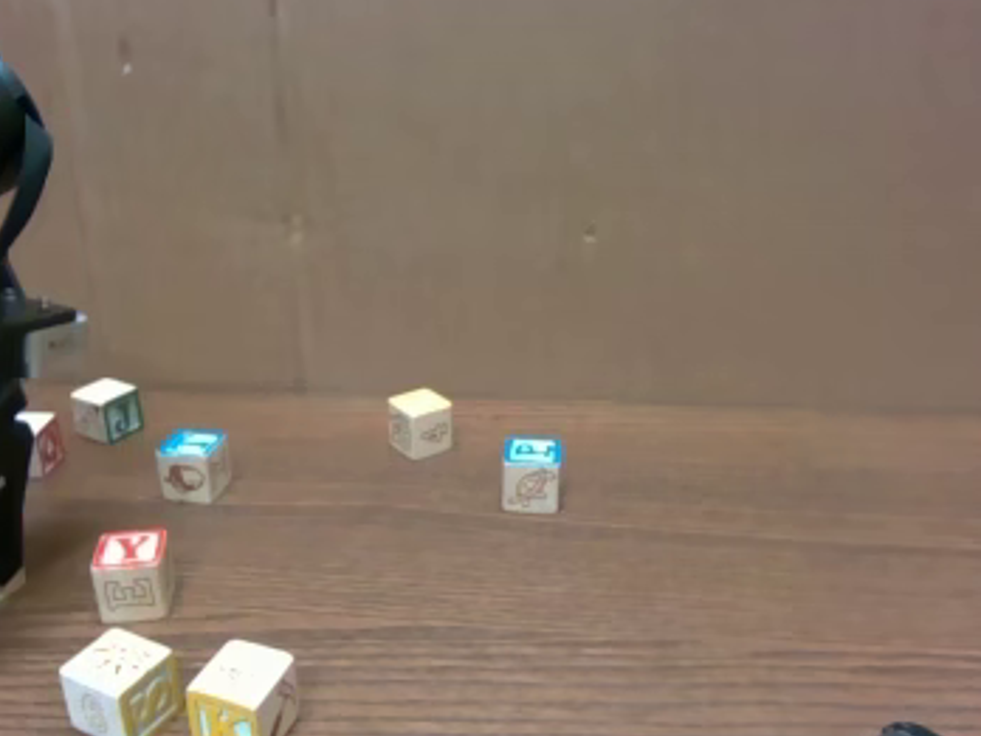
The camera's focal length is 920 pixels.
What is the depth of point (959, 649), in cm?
38.4
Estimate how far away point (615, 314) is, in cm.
60.2
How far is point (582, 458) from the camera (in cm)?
55.1
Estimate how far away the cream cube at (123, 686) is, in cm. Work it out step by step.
Actual size ≈ 4.3 cm
Opposite edges: (81, 729), (163, 647)
Size in pixels = √((163 - 81)² + (729 - 647)²) = 116 px
Distance from the camera = focal length × actual size / size in pixels = 920 × 4.3 / 116 = 34.1 cm
